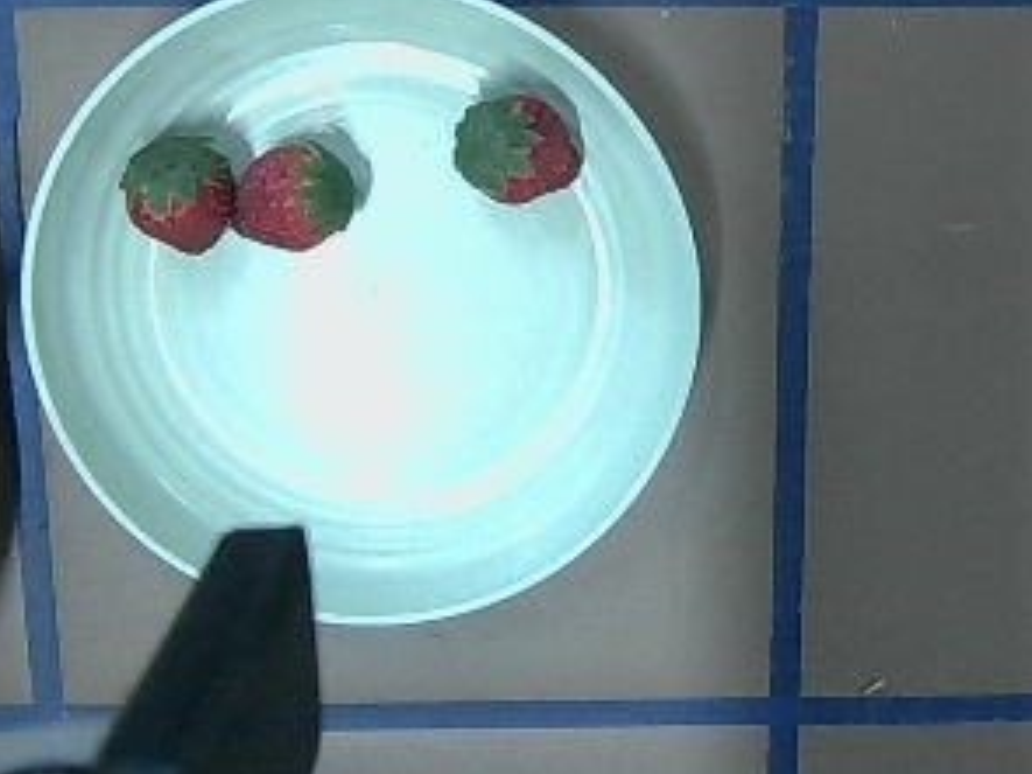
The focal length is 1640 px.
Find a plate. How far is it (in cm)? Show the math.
Location: (442, 390)
Endpoints: (43, 185), (682, 404)
Span in pixels = √((682 - 43)² + (404 - 185)²) = 675 px
Actual span ≈ 19.5 cm
Depth = focal length × actual span / span in pixels = 1640 × 19.5 / 675 = 47.4 cm
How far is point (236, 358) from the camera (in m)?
0.498
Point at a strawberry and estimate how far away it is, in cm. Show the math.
Location: (512, 145)
Endpoints: (455, 163), (571, 135)
Span in pixels = √((571 - 455)² + (163 - 135)²) = 119 px
Actual span ≈ 3.4 cm
Depth = focal length × actual span / span in pixels = 1640 × 3.4 / 119 = 46.9 cm
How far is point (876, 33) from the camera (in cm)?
49.0
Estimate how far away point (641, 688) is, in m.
0.534
